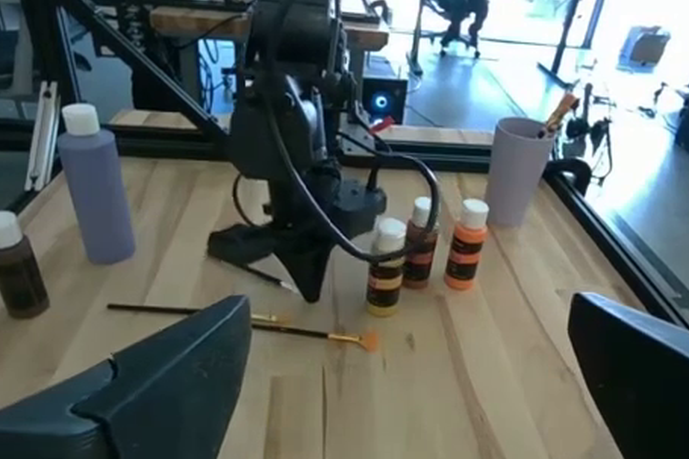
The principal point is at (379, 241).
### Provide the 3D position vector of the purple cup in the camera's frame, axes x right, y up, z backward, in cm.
(18.0, 10.3, -60.5)

